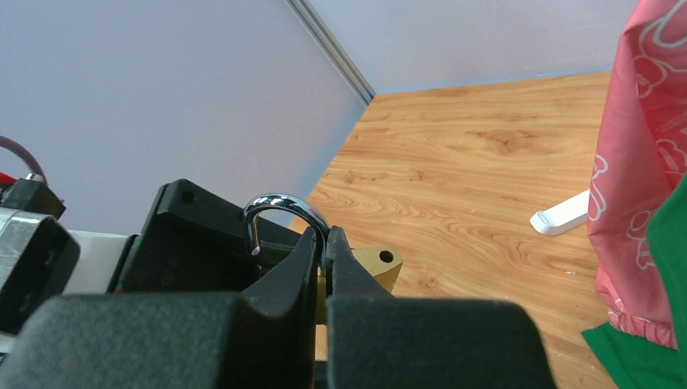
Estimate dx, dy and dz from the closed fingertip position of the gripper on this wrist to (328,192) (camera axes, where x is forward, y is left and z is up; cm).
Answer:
(67.1, 2.2, 1.9)

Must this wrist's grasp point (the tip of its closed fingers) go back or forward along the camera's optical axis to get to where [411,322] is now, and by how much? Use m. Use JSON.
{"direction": "back", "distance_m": 0.117}

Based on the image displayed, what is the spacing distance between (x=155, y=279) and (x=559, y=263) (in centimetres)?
45.0

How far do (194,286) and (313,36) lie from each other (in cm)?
80.4

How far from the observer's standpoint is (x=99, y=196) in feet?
2.091

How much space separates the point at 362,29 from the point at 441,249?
0.533 m

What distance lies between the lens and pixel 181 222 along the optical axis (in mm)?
178

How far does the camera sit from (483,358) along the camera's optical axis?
0.030m

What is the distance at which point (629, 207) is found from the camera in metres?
0.233

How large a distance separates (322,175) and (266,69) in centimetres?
30.1

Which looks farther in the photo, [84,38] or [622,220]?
[84,38]

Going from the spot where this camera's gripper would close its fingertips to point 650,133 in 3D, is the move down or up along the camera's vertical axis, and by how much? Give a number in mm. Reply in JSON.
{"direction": "up", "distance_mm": 52}

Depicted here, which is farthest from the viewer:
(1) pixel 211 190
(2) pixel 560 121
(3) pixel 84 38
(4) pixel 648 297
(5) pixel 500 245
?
(1) pixel 211 190

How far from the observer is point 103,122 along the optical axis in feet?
2.056

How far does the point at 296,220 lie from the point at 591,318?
1.953ft

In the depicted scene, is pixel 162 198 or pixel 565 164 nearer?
pixel 162 198

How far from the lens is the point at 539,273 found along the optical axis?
1.436 ft

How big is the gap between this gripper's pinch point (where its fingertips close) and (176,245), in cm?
8.6

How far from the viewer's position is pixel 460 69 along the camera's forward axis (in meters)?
0.726

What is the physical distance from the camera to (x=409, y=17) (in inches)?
27.21

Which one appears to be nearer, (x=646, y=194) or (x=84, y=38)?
(x=646, y=194)

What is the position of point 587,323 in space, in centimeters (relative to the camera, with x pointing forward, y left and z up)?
(37.8, -27.1, -14.4)

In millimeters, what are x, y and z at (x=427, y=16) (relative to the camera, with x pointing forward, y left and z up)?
(665, -167, 337)

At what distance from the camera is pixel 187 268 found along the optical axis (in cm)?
18.2

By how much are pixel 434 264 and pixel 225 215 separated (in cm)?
41.8

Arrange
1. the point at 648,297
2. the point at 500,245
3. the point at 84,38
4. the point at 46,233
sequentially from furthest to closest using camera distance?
the point at 84,38, the point at 500,245, the point at 648,297, the point at 46,233

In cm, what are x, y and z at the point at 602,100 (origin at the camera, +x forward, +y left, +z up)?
(52.8, -40.1, 14.0)
